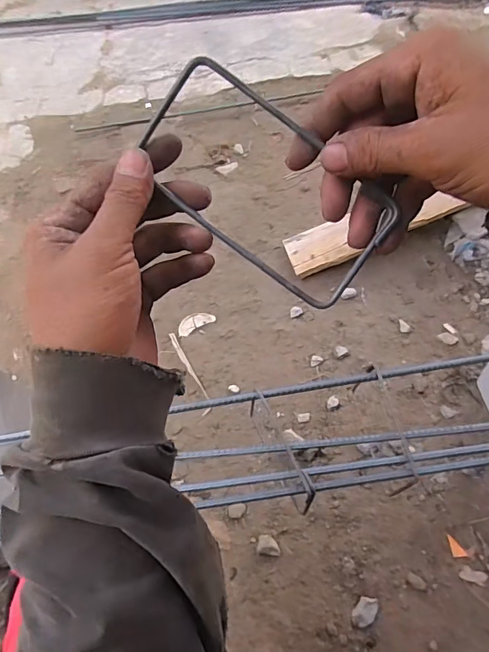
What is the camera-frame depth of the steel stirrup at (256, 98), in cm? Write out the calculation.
Edge pixels: (160, 107), (364, 263)
True size parallel to the image plane ≈ 14.2 cm
Apparent size = √((364 − 160)² + (263 − 107)²) = 257 px
Focal length ≈ 450 px
Distance from the camera = focal length × true size / apparent size = 450 × 14.2 / 257 = 24.9 cm
